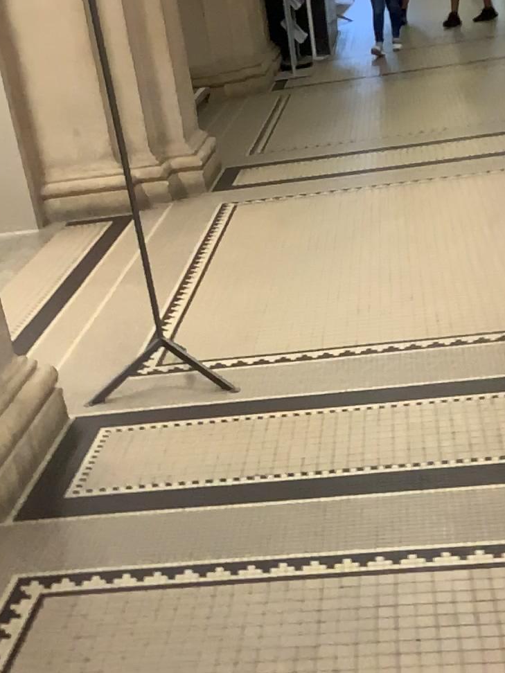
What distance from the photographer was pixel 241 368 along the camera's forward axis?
3.93 metres

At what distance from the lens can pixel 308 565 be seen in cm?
267

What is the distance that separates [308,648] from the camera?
2.34 metres

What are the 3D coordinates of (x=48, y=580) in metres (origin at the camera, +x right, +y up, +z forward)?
(-0.52, -0.62, 2.78)

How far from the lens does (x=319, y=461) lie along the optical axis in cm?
315

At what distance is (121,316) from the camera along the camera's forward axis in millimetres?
4718

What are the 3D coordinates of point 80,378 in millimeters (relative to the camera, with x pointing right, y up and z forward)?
(-638, -157, 4090)

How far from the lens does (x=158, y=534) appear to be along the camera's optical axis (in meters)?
2.93

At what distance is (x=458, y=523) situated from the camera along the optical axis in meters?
2.68

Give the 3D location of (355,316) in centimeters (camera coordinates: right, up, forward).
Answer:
(40, 8, 424)

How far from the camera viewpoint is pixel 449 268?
4.53 metres

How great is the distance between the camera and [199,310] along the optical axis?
179 inches
